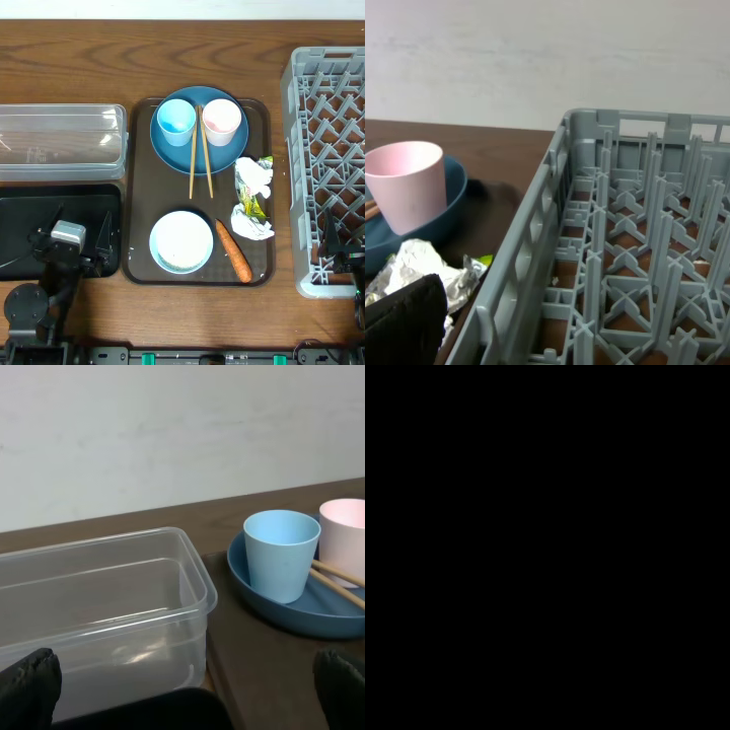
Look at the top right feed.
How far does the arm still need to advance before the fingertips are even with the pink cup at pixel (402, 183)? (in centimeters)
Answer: It's 19.6 cm.
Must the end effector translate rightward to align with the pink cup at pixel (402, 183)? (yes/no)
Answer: No
